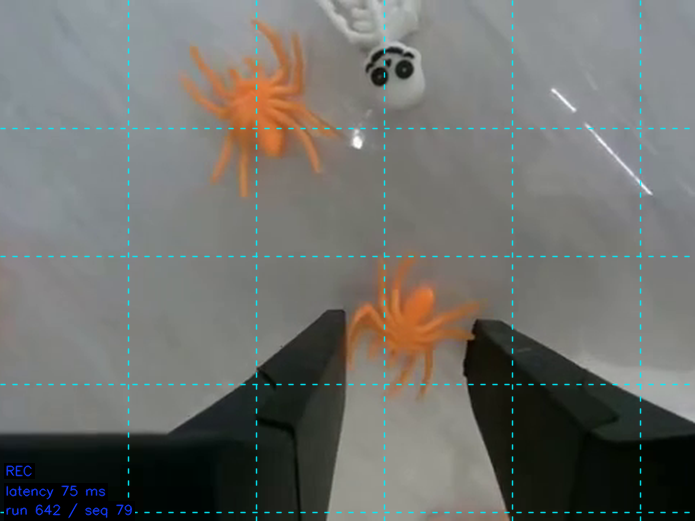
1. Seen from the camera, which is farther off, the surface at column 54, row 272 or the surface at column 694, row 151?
The surface at column 54, row 272.
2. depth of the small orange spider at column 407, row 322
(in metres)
0.107 m.
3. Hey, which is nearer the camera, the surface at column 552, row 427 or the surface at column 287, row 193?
The surface at column 552, row 427.
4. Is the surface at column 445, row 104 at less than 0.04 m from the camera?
No.
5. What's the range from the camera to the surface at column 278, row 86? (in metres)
0.098 m.
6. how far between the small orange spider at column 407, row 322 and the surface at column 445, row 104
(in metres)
0.048 m.
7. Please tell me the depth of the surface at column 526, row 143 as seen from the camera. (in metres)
0.093 m.
